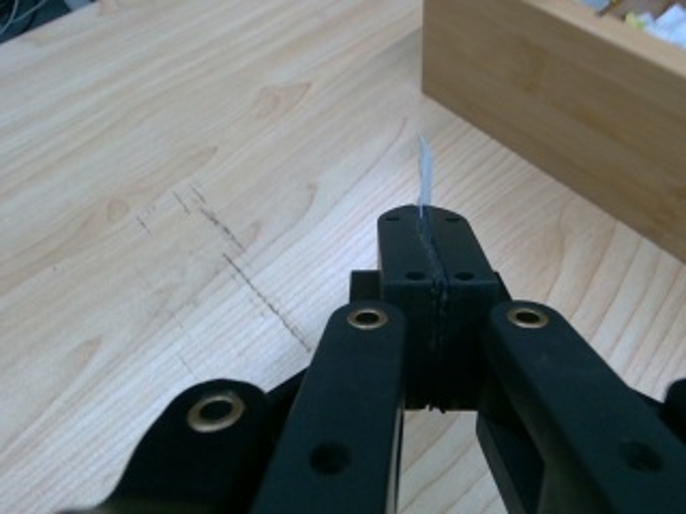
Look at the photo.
(1) Can you see whether the surface at 39,418 or the surface at 590,54 is farther from the camera?
Solution: the surface at 39,418
(2) How far from the camera would you say the surface at 69,266 is?
Solution: ~8.9 in
(3) Of the surface at 577,288 and the surface at 461,170, is the latter farther from the camera? True or false?
Solution: true
(4) Depth estimate for the surface at 58,360, please.
Solution: ~7.9 in
(5) Along the viewing direction, how far away is the surface at 123,243?
Solution: ~9.0 in
